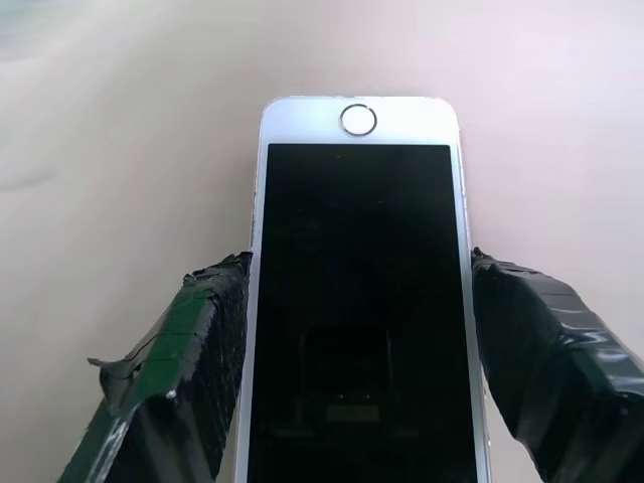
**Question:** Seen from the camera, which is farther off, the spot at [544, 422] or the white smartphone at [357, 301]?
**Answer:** the white smartphone at [357, 301]

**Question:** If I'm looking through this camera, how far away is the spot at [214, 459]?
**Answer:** 0.071 m

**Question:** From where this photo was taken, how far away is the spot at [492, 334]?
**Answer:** 0.083 m

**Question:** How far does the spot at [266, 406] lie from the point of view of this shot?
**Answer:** 0.086 m

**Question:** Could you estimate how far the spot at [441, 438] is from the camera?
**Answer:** 0.084 m

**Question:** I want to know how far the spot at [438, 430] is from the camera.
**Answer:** 0.084 m

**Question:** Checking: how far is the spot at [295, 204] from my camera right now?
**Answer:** 0.102 m

